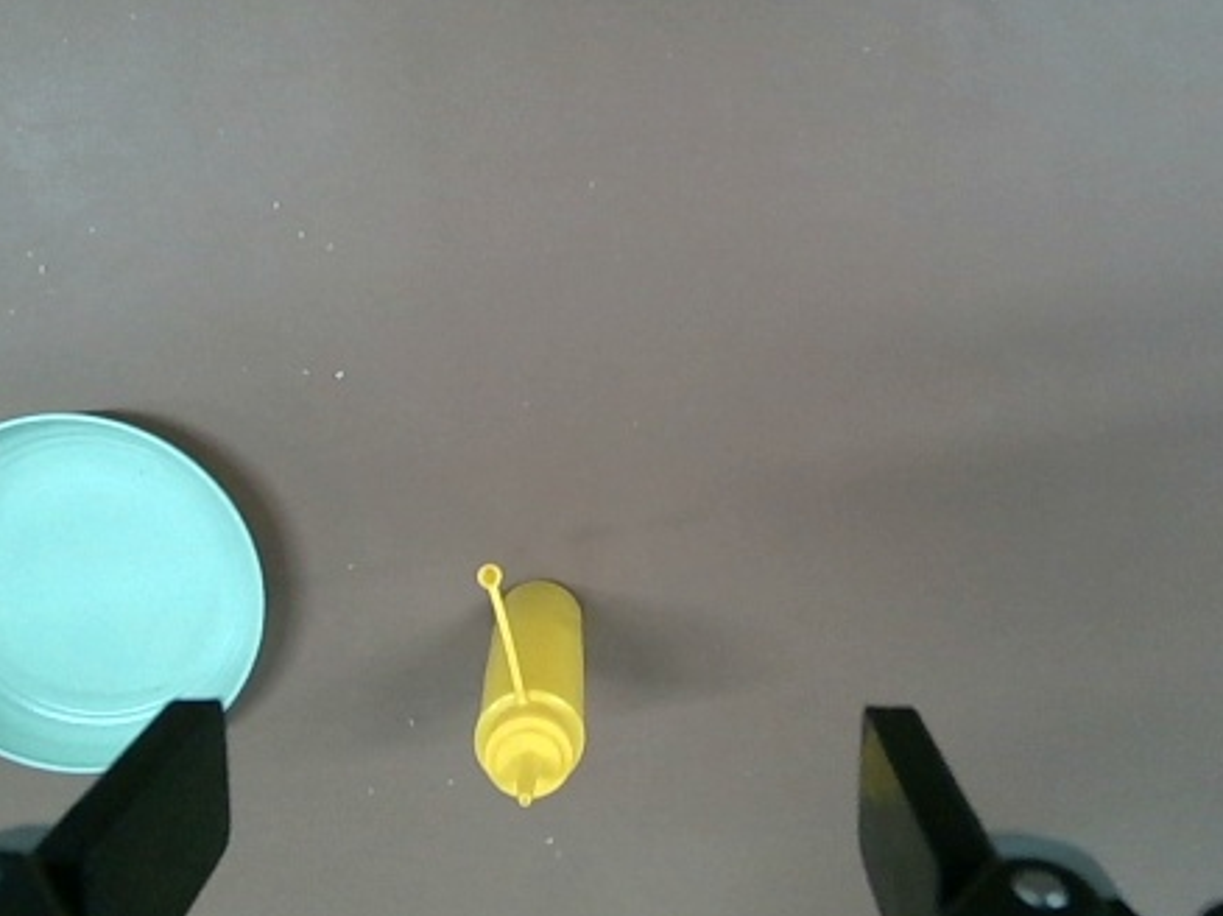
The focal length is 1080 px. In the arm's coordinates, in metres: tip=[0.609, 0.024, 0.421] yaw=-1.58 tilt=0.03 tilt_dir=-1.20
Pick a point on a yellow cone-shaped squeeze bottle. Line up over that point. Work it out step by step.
Yellow cone-shaped squeeze bottle: at (529, 721)
Going straight down, the gripper lands at: (581, 365)
Gap right in the image ≈ -0.023 m
Gap up in the image ≈ -0.132 m
Image right, in the arm's axes = (cos(yaw), sin(yaw)) = (cos(-1.58), sin(-1.58)) = (-0.009, -1.000)
Image up, in the arm's axes = (-sin(yaw), cos(yaw)) = (1.000, -0.009)
Move = gap right × image right + gap up × image up = -0.023 × (-0.009, -1.000) + (-0.132) × (1.000, -0.009) = (-0.132, 0.024) m
Goal = tip + move = (0.609, 0.024) + (-0.132, 0.024) = (0.477, 0.048) m
Distance to move = √((-0.132)² + 0.024²) = 0.134 m
Lined up already (within 0.02 m)? 0.134 ≥ 0.02, so no
